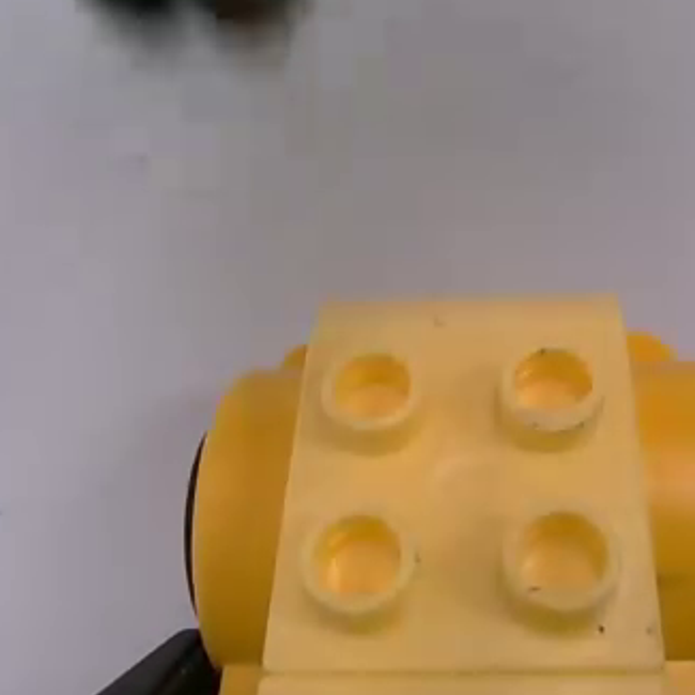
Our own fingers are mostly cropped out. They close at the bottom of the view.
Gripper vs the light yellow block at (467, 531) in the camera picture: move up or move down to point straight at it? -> up
